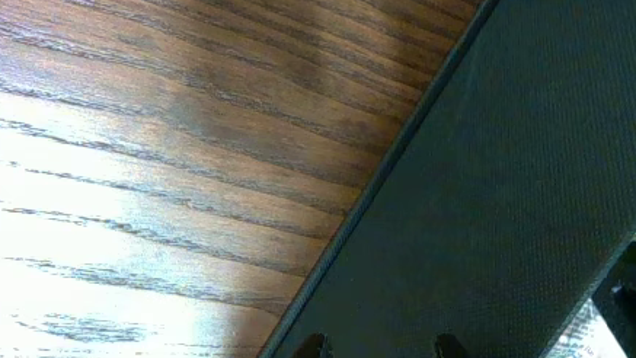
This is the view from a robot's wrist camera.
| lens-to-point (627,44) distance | 0.09 metres |
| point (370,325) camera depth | 0.13 metres |
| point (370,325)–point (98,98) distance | 0.09 metres |
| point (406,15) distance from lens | 0.13 metres |
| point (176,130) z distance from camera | 0.13 metres |
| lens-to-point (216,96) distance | 0.13 metres |
